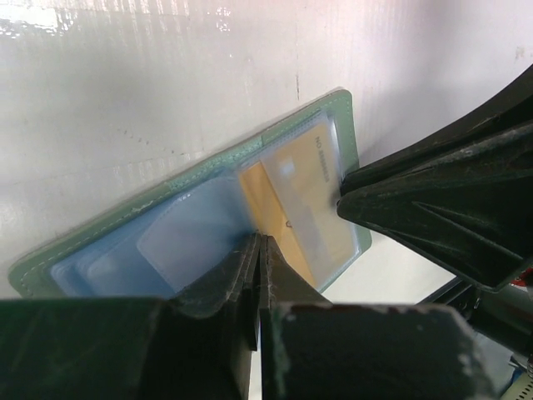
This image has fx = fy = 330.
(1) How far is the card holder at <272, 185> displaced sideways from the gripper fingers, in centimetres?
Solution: right: 0.6 centimeters
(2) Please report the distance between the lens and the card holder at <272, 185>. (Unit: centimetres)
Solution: 15.0 centimeters
